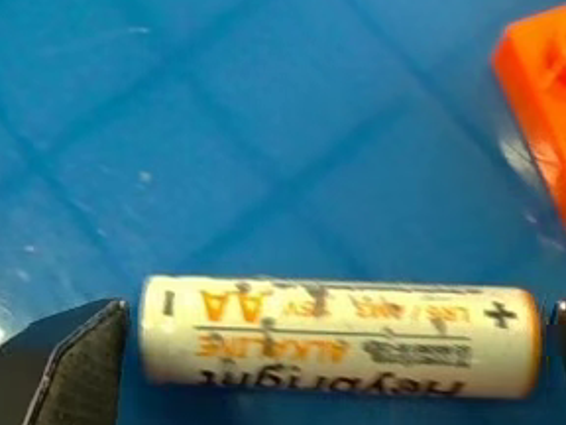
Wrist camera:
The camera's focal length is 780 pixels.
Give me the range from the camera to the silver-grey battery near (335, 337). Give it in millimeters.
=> Close to 99 mm.
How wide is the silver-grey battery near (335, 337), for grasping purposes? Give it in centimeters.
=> That'd be about 1.4 cm.
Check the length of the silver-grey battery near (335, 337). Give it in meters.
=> I'd put the silver-grey battery near (335, 337) at 0.052 m.
